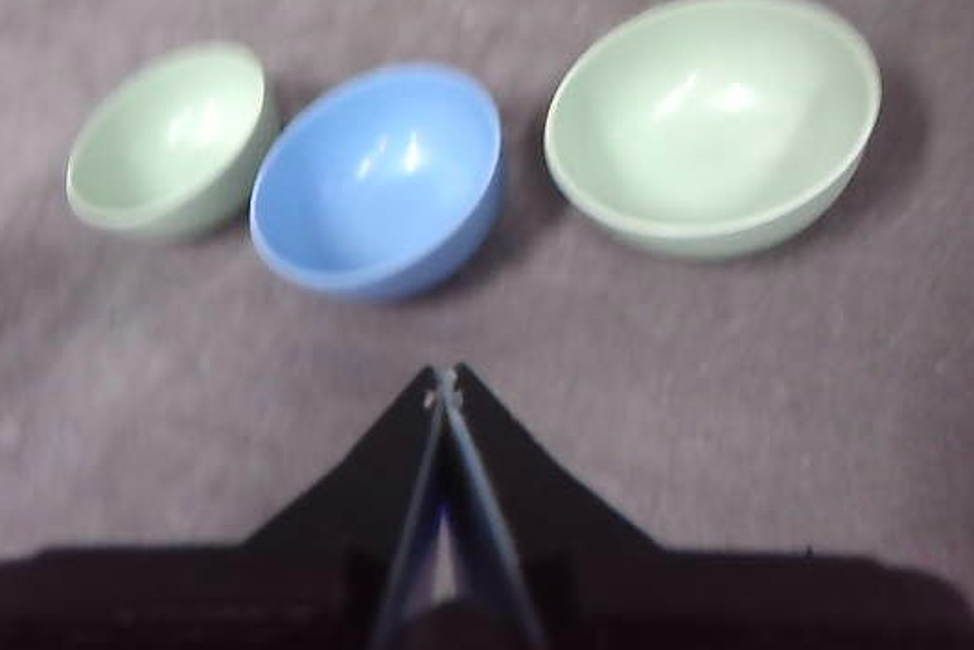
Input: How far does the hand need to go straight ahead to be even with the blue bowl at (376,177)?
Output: 343 mm
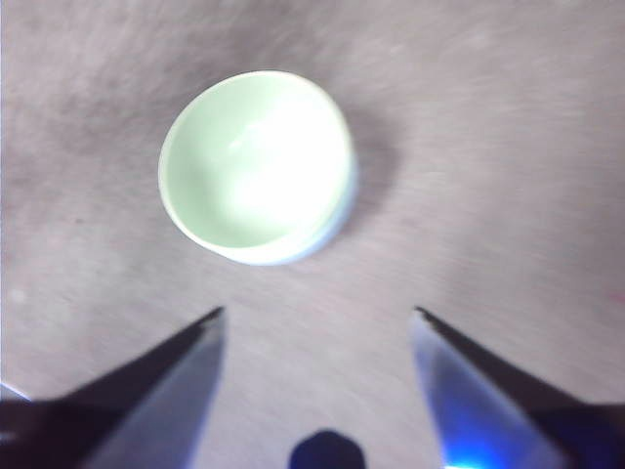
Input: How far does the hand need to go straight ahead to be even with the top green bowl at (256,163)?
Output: 278 mm
